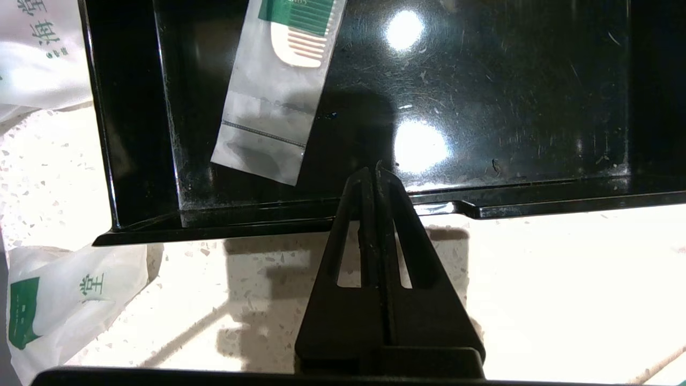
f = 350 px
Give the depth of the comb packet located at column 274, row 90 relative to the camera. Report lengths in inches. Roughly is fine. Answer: 6 inches
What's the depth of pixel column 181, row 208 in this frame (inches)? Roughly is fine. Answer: 6 inches
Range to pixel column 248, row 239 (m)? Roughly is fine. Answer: 0.17 meters
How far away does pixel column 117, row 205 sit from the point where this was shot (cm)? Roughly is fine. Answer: 13 centimeters
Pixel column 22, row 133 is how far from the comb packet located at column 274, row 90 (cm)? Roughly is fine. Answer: 13 centimeters
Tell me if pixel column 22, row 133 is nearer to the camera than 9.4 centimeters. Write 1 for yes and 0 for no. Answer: 0
